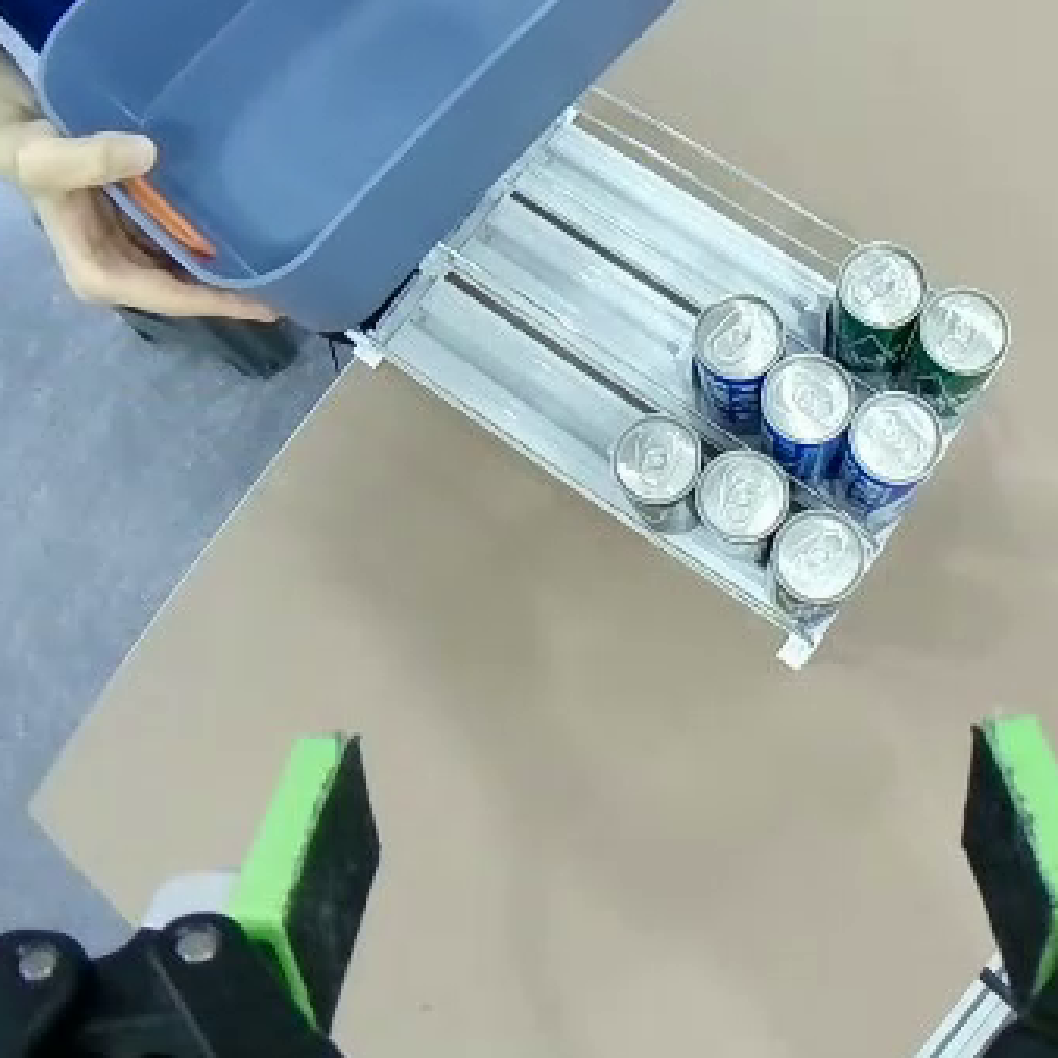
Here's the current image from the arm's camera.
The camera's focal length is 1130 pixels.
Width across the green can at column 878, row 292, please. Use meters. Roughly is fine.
0.05

